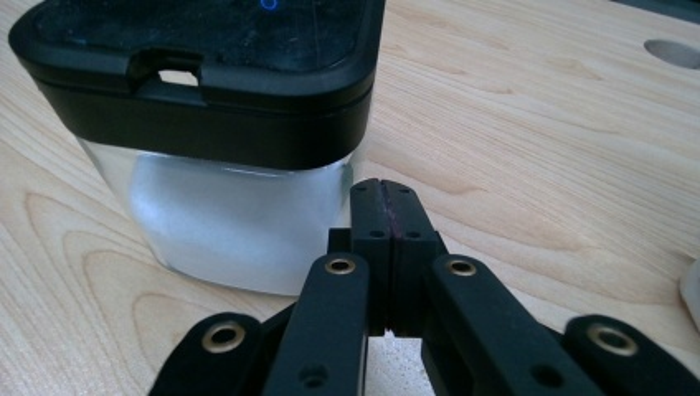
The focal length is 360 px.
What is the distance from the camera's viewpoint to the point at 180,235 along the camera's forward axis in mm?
106

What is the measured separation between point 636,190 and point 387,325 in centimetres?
16.7

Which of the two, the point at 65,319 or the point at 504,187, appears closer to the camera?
the point at 65,319

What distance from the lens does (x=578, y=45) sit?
0.281 meters

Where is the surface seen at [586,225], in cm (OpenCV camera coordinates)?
(10.7, 1.2, 16.1)

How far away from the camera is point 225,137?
2.85 inches

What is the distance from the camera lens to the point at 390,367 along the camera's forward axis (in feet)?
0.379

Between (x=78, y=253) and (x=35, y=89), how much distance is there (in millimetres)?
124

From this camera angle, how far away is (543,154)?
0.627 feet

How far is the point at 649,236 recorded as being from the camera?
0.522 ft

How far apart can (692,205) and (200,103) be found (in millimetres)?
223

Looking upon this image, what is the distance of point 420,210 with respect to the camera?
9.0 centimetres

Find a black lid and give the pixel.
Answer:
(205, 66)

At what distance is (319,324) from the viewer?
0.057 metres

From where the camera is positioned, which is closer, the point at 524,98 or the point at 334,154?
the point at 334,154

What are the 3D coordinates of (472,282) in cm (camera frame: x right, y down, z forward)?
(2.3, 1.6, 6.7)

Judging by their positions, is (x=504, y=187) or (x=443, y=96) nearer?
(x=504, y=187)

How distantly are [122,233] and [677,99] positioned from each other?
33.2 cm
